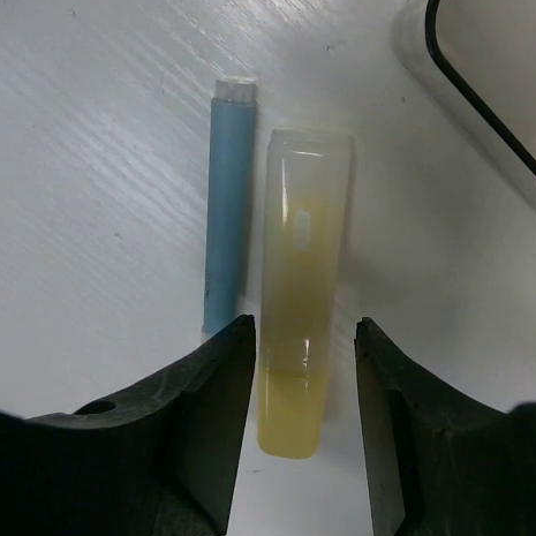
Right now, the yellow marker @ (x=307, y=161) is 5.3 centimetres from the gripper tips.
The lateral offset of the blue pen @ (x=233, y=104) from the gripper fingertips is 1.9 centimetres to the left.
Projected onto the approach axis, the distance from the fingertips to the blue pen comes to 3.2 centimetres.
